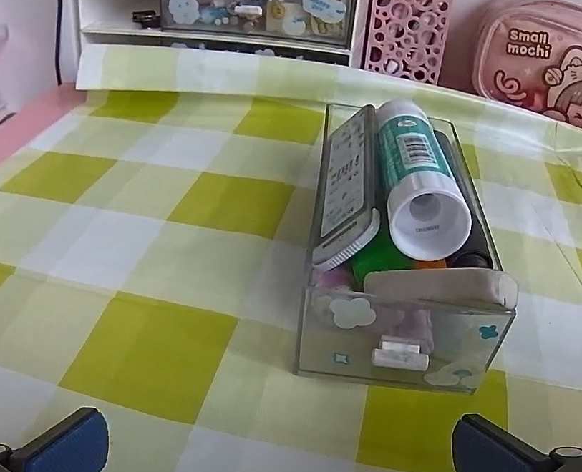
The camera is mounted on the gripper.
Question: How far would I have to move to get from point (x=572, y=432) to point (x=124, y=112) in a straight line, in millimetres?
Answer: 354 millimetres.

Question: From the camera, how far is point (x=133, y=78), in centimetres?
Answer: 36.7 centimetres.

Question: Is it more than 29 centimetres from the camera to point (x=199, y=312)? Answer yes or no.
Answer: No.

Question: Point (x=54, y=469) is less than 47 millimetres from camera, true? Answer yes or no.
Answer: No.

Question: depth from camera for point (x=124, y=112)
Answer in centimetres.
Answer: 38.2 centimetres.

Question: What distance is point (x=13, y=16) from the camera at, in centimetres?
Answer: 54.1 centimetres.

